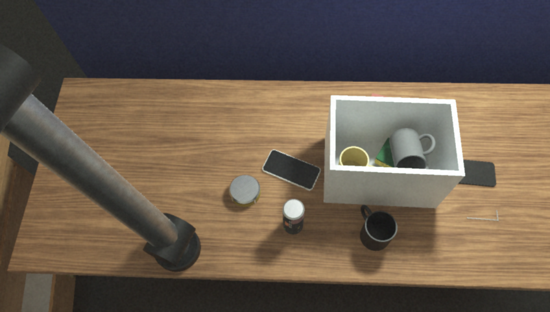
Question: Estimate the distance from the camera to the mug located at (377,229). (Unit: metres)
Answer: Maybe 1.169 m.

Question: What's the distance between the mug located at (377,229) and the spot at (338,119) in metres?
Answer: About 0.306 m, straight-line.

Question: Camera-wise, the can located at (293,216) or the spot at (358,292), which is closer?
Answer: Should be the can located at (293,216).

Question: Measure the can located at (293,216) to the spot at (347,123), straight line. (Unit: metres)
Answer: Somewhere around 0.307 m.

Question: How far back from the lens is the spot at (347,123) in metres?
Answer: Its depth is about 1.196 m.

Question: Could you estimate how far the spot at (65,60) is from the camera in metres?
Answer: 2.286 m, roughly.

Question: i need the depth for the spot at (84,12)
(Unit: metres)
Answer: Somewhere near 1.303 m.

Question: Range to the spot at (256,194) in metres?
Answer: The spot at (256,194) sits about 1.190 m away.

